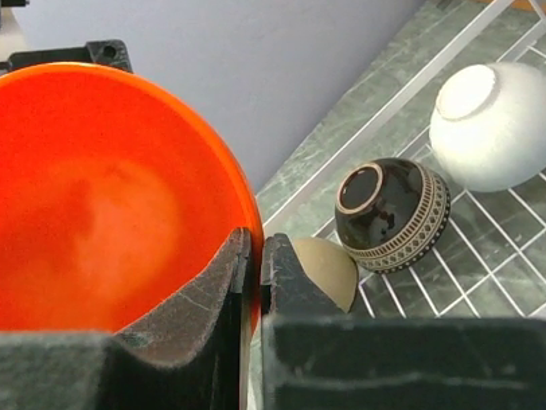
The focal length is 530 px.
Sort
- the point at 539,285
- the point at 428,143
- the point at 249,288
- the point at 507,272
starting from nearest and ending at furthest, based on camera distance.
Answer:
the point at 249,288
the point at 539,285
the point at 507,272
the point at 428,143

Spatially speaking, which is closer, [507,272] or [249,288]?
[249,288]

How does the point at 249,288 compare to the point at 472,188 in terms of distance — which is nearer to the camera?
the point at 249,288

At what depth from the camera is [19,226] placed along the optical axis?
0.574 feet

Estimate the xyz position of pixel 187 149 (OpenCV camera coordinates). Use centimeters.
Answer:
(-2.6, -1.7, 15.9)

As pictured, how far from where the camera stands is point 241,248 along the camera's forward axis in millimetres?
125

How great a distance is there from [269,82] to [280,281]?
70.8cm

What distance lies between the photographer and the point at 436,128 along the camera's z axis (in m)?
0.446

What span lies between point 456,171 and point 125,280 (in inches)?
12.91

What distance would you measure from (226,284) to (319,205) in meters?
0.594

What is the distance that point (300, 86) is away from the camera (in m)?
0.797

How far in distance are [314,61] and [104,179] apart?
652mm

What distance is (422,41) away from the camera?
705 mm

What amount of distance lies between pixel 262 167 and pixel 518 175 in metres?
0.485

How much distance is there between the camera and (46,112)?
0.155 metres

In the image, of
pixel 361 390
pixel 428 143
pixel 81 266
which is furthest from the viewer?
pixel 428 143

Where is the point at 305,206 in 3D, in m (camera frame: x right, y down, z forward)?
(0.044, 0.001, 0.709)

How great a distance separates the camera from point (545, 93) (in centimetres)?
40.0

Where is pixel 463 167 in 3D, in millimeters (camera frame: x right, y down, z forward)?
(156, -31, 429)

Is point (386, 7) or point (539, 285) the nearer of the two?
point (539, 285)

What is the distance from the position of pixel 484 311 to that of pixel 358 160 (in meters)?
0.284

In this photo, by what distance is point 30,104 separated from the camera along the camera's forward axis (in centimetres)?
15.2

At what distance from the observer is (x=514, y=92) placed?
0.401 metres
